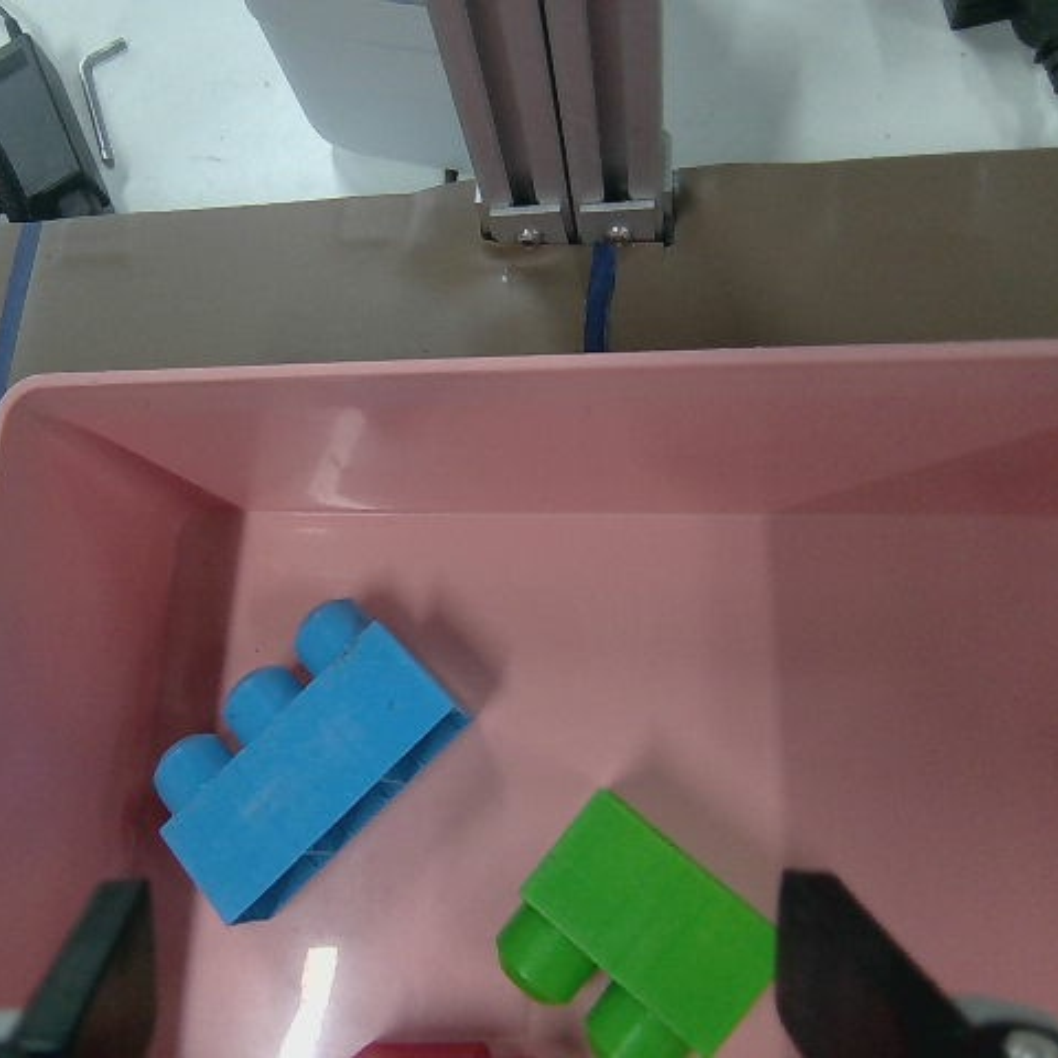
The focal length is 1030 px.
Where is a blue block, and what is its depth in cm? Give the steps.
Position in the image: (314, 761)
Edge pixels: (183, 869), (408, 652)
Span in the image = √((408 - 183)² + (869 - 652)²) = 313 px
Real span ≈ 9.5 cm
Depth = focal length · real span / span in the image = 1030 · 9.5 / 313 = 31.3 cm
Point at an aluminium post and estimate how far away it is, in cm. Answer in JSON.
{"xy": [569, 109], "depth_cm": 30.7}
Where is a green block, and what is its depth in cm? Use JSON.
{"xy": [644, 926], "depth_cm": 27.3}
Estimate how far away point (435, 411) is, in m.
0.28
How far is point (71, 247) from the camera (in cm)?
44.1
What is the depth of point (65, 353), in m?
0.43
